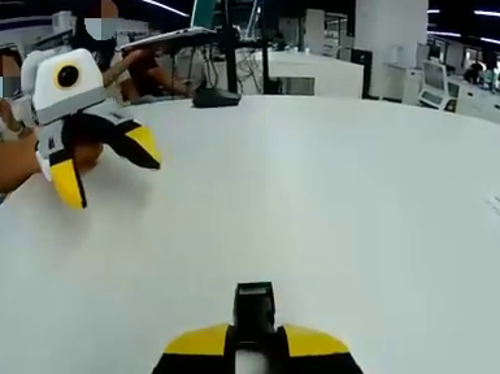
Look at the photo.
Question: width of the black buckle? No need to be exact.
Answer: The estimated width of the black buckle is 0.02 m.

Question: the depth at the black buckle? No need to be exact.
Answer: The black buckle is at a depth of 0.14 m.

